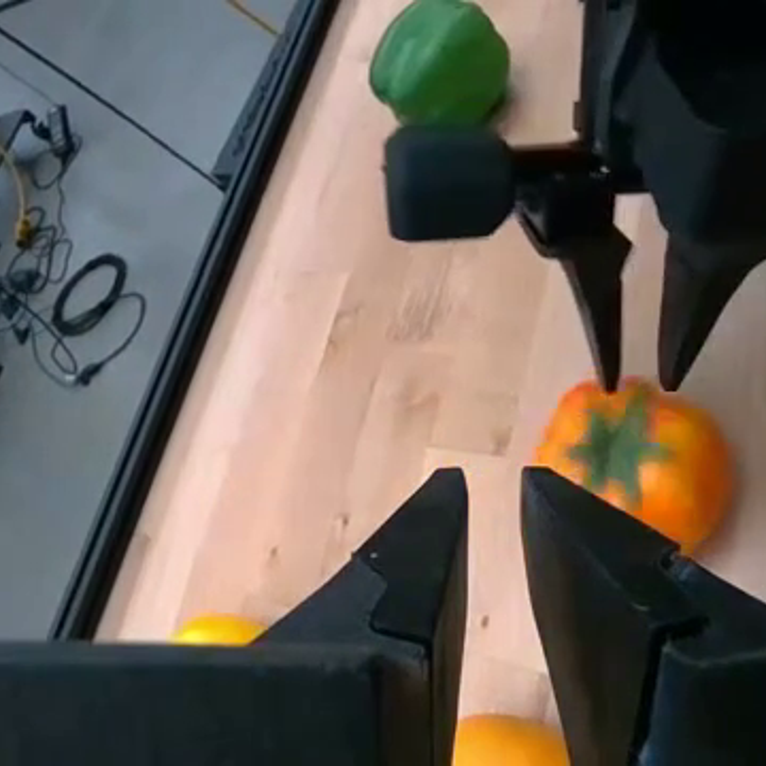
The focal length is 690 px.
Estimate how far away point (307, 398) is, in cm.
44.2
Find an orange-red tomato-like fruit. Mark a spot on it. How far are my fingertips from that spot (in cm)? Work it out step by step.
Where the fingertips would meet: pixel (490, 510), depth ≈ 11.0 cm
Orange-red tomato-like fruit: pixel (630, 443), depth ≈ 26.9 cm
Forward = object depth - fingertip depth = 26.9 - 11.0 = 15.9 cm
Right of the fingertips ≈ 7.0 cm
Down from the fingertips ≈ 0.2 cm
Straight-line distance = √(forward² + right² + down²) = √(15.9² + 7.0² + 0.2²) = 17.4 cm
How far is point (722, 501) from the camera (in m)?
0.28
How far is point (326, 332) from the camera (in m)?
0.46
